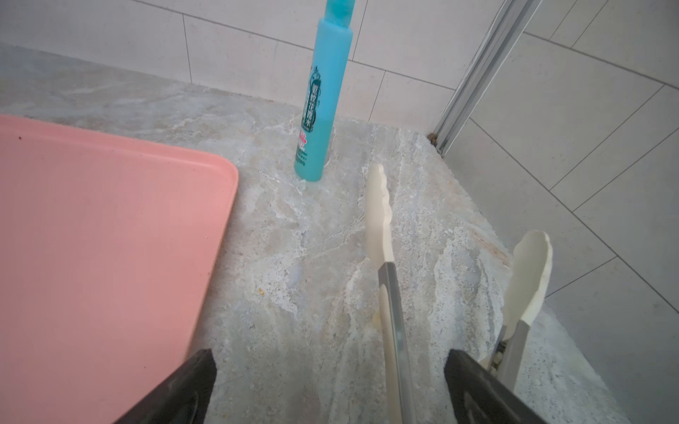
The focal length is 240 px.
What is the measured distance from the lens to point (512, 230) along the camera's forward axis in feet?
1.113

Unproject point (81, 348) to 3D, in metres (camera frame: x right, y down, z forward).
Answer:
(-0.128, 0.058, 0.124)

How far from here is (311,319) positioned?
0.552 feet

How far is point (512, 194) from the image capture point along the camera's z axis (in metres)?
0.349

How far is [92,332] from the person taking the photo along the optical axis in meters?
0.130

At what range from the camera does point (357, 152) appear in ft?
1.114

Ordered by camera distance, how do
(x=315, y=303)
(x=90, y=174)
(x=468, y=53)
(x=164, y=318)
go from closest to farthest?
(x=164, y=318)
(x=315, y=303)
(x=90, y=174)
(x=468, y=53)

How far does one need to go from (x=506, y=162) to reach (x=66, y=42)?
65.2cm

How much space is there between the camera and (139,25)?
33.2 cm

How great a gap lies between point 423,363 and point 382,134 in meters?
0.336

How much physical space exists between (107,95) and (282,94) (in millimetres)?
233

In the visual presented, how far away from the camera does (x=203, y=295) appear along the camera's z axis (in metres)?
0.146

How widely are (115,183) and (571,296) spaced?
47.3 cm

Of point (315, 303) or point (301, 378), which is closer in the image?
point (301, 378)

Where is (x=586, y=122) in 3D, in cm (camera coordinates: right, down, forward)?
(29.7, -11.5, 27.4)

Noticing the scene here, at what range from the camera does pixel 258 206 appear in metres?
0.225

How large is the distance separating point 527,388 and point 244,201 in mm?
266

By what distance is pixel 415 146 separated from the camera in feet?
1.332

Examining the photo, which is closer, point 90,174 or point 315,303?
point 315,303

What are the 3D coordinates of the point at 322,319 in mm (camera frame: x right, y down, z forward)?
(-3, 60, 170)

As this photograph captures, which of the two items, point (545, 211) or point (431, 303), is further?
point (545, 211)

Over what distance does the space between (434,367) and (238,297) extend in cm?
14.4

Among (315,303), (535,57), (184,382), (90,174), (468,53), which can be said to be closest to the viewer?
(184,382)
